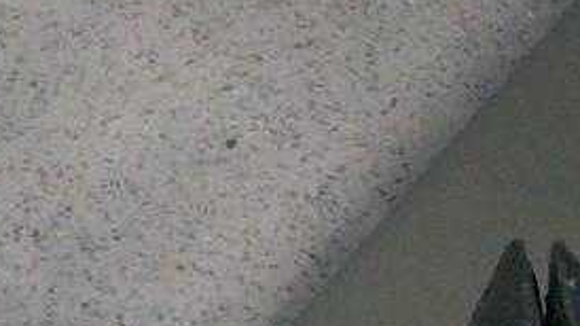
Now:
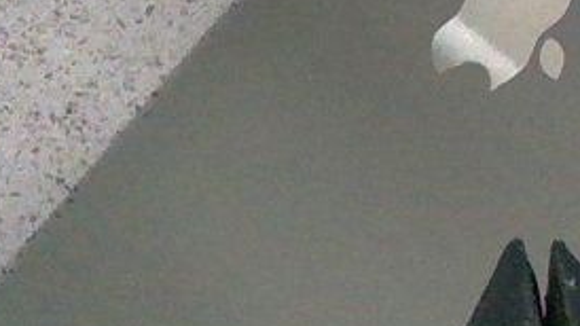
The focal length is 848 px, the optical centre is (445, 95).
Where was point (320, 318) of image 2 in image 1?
out of view
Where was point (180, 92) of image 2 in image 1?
[423, 180]
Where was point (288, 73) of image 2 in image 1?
[523, 166]
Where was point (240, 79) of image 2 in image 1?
[477, 170]
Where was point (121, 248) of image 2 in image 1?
[370, 322]
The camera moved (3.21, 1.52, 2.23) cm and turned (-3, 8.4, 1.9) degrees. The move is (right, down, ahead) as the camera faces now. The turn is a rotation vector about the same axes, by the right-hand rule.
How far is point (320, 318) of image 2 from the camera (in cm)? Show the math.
Match in image 1: out of view, so can't triangulate
Depth ≈ 22.8 cm
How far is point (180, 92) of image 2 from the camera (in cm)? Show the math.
Match in image 1: (423, 180)
Lens distortion: small
With the camera's turn undone = (423, 180) rotated by (3, -8.4, -1.9) degrees = (300, 139)
Shift in x = 300 - 180 = 120 px
Pixels from centre = 300 - 445 = -145 px
Depth = (focal length * move right - pixels from centre * move ahead) / shift = (848 * 3.21 - (-145) * 2.23) / 120 = (2722.08 - (-323.35)) / 120 = 3045.43 / 120 = 25.4 cm
